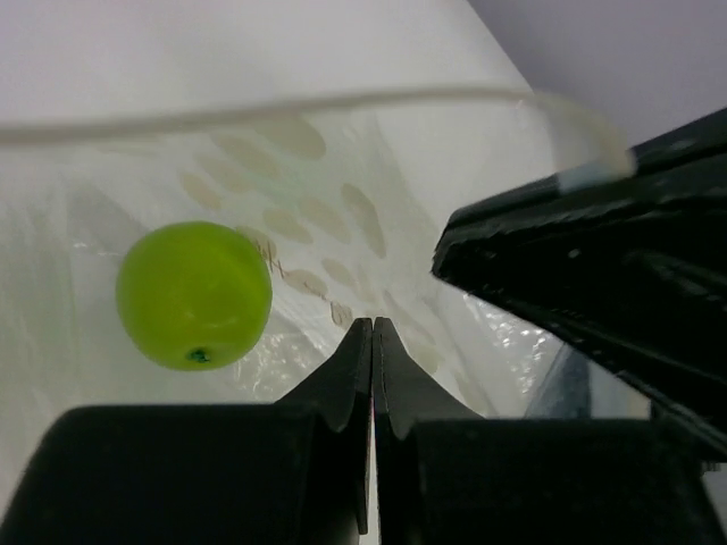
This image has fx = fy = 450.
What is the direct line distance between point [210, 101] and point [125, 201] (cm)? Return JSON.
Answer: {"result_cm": 10.1}
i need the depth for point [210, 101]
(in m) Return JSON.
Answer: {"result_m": 0.333}
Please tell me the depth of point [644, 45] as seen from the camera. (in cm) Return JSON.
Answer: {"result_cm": 47.4}
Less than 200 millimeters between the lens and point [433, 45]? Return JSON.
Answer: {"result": false}
